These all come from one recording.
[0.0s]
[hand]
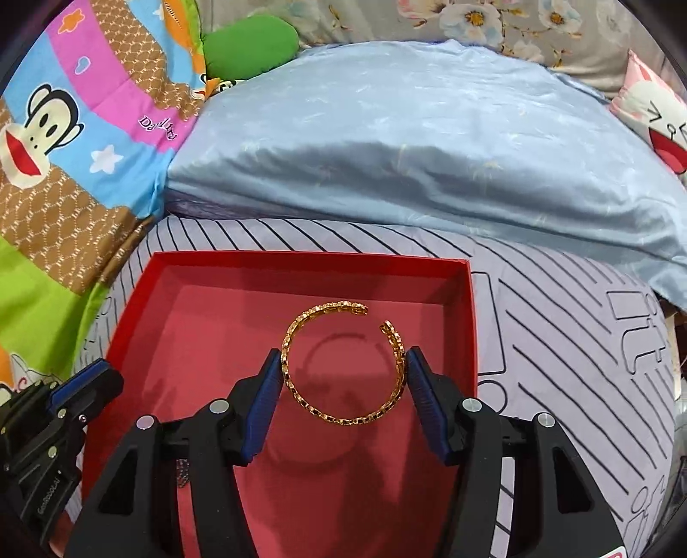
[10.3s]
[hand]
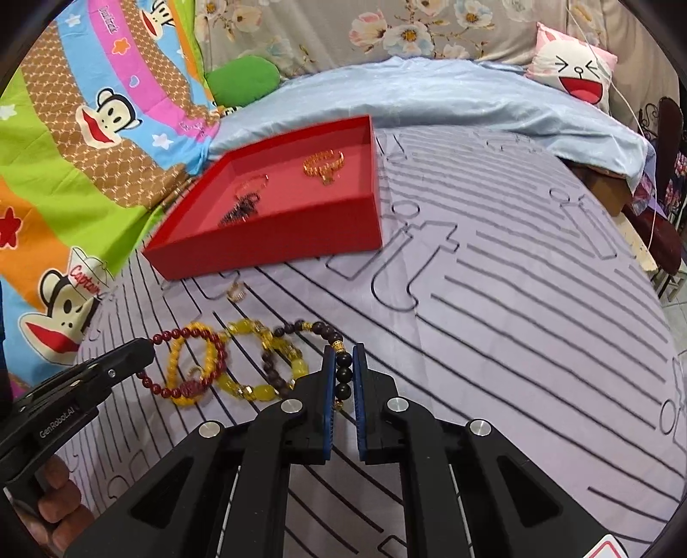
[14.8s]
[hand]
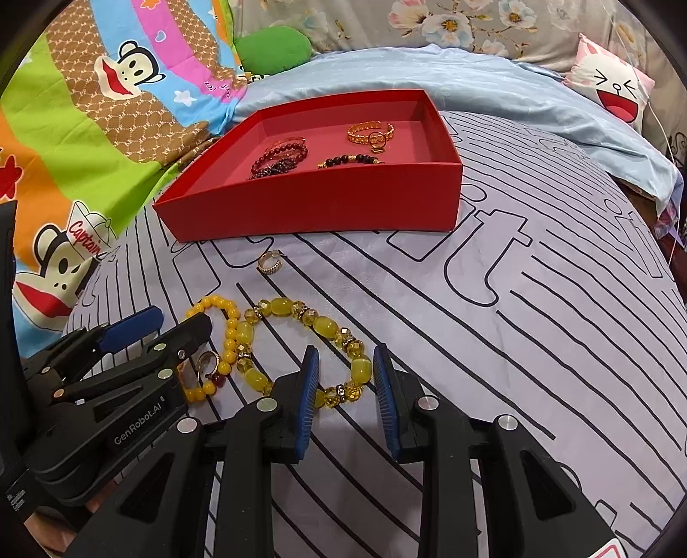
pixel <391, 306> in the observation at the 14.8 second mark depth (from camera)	0.143 meters
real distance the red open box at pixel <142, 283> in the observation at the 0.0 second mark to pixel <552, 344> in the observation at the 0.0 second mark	0.316 meters
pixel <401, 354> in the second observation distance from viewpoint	0.150 meters
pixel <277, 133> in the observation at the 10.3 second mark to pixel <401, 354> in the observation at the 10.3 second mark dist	0.524 meters
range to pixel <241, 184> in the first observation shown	0.309 meters
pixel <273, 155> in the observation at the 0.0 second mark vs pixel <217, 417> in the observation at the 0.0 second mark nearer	pixel <217, 417> in the observation at the 0.0 second mark
